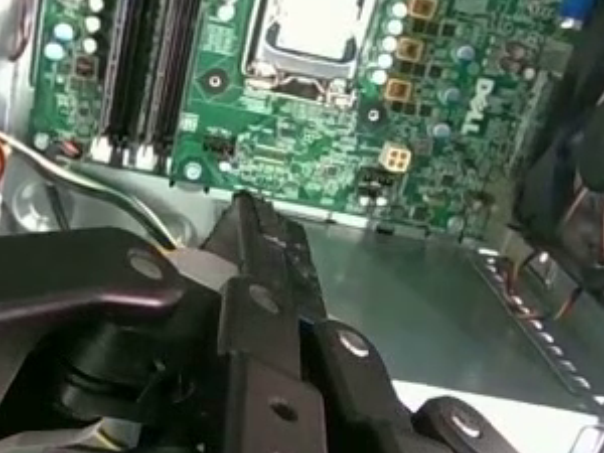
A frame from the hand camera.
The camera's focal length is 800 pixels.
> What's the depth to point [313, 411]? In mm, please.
97 mm
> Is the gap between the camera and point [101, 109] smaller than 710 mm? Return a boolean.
True
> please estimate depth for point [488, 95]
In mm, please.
388 mm
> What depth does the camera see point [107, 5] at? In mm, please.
350 mm
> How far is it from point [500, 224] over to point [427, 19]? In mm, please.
103 mm
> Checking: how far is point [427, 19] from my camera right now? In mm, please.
371 mm
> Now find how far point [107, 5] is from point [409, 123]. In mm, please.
148 mm
